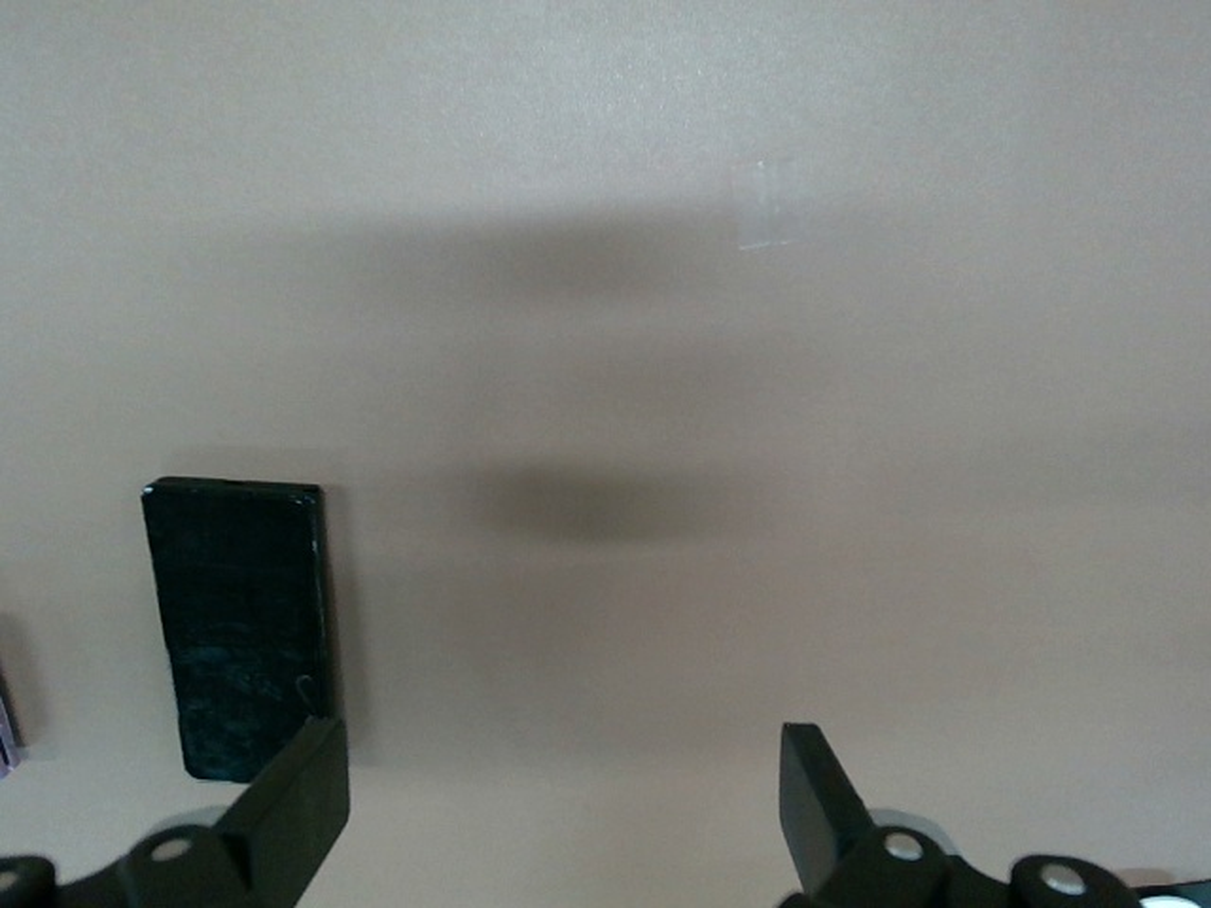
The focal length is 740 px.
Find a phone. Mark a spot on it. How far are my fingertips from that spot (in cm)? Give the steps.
Where the fingertips would meet: at (565, 739), depth ≈ 16.4 cm
Phone: at (237, 547), depth ≈ 30.9 cm
Ahead = object depth - fingertip depth = 30.9 - 16.4 = 14.5 cm
Right of the fingertips ≈ -14.8 cm
Down from the fingertips ≈ -2.6 cm
Straight-line distance = sqrt(ahead^2 + right^2 + down^2) = sqrt(14.5^2 + (-14.8)^2 + (-2.6)^2) = 20.9 cm
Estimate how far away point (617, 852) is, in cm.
39.5
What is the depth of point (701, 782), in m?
0.38
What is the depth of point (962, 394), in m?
0.30
